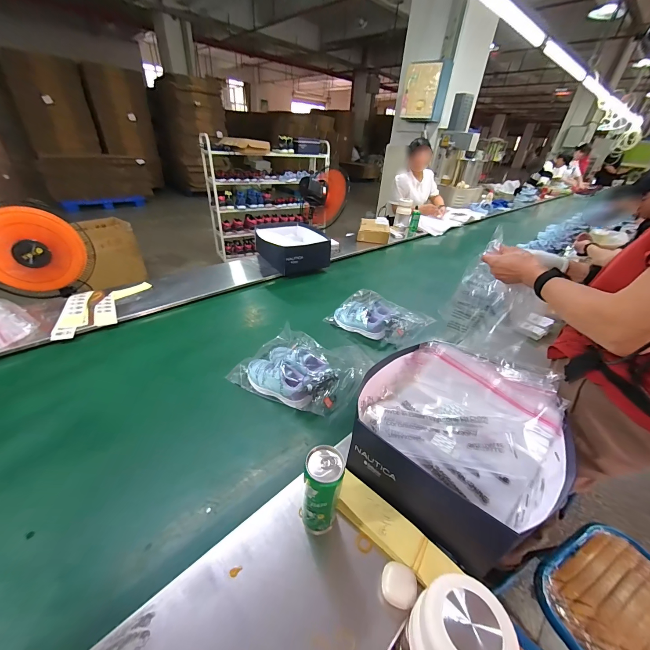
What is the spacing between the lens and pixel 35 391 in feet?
2.214

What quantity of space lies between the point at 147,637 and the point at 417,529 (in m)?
0.378

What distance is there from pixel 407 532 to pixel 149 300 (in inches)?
40.27

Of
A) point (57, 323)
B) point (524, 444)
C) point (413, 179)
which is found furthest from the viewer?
point (413, 179)

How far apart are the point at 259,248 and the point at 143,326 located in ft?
2.119

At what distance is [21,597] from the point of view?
1.268 feet

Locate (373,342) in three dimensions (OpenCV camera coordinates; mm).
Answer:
(155, 56, 913)

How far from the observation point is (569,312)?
0.469 meters

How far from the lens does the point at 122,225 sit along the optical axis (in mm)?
2158

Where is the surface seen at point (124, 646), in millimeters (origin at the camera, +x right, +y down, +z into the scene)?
(-239, 383, 336)

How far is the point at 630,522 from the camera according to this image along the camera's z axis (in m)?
1.096

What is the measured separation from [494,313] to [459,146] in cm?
229.0

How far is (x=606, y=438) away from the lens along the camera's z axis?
1.639 feet

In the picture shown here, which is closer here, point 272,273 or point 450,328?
point 450,328

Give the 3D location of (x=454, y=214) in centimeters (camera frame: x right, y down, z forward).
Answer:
(96.4, -81.7, 210.0)

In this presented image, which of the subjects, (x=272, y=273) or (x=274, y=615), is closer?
(x=274, y=615)

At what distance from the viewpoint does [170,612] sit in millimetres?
362

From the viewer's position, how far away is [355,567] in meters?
0.475

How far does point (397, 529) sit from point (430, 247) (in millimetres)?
1783

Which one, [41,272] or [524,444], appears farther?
[41,272]

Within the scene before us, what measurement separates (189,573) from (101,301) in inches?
34.95

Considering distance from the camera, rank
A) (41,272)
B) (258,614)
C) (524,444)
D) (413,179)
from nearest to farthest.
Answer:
(258,614)
(524,444)
(41,272)
(413,179)

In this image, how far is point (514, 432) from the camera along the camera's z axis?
21.58 inches
